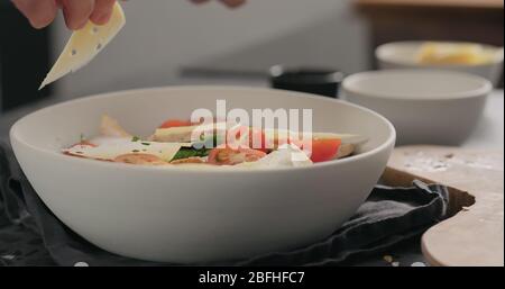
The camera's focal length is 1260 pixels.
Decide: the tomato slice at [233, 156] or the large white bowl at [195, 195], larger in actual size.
the large white bowl
